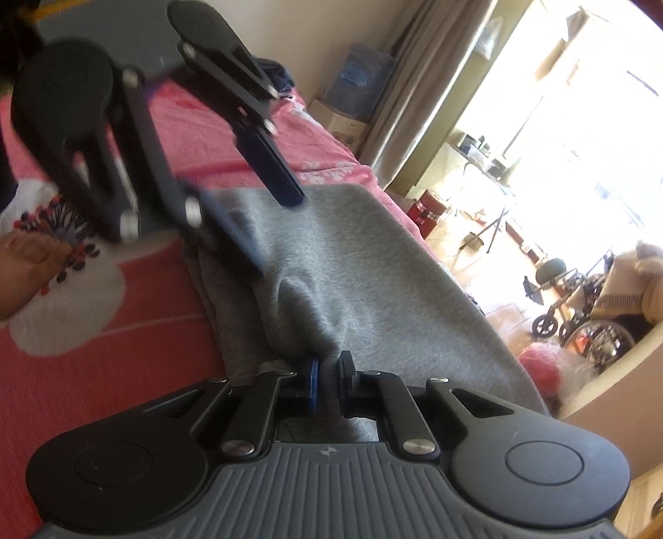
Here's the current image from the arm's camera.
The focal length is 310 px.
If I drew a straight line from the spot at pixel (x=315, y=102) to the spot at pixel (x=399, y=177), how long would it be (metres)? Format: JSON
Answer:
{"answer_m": 0.71}
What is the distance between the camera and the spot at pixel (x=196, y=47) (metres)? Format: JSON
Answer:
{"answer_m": 0.11}
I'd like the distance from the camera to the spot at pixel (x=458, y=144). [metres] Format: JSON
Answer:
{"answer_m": 1.66}
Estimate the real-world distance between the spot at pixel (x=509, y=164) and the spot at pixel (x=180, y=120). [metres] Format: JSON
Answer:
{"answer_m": 1.76}
